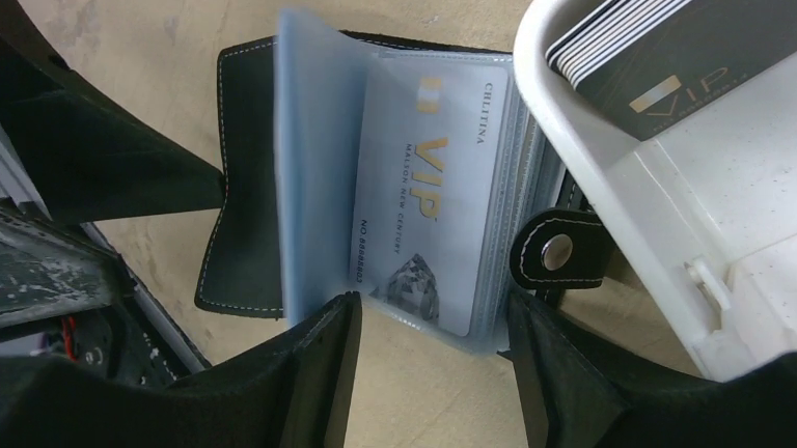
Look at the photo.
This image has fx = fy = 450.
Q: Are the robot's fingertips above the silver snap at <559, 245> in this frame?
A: no
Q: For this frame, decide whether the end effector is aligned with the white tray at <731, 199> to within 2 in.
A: no
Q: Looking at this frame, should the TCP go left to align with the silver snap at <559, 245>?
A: no
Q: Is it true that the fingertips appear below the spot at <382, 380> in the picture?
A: no
